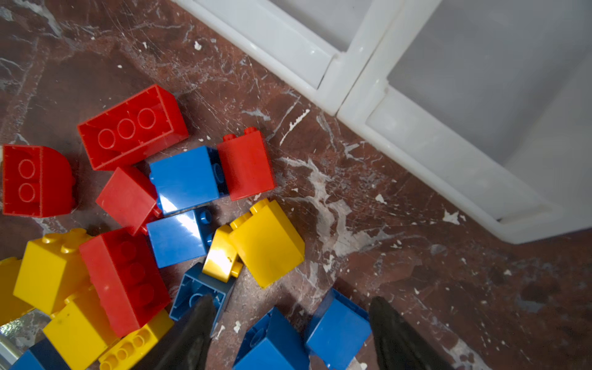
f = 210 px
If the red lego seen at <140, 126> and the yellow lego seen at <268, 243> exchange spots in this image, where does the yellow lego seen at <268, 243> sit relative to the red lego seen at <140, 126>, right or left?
left
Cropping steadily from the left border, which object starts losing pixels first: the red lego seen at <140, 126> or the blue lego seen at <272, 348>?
the red lego
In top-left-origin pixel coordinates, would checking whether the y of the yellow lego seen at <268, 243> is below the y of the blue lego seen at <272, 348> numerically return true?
yes
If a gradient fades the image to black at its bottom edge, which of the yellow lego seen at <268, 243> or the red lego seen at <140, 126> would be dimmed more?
the yellow lego
